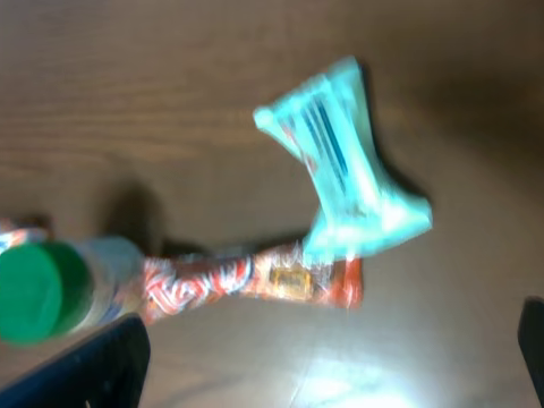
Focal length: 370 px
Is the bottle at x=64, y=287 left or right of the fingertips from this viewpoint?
Left
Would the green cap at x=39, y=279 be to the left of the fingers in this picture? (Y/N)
Y
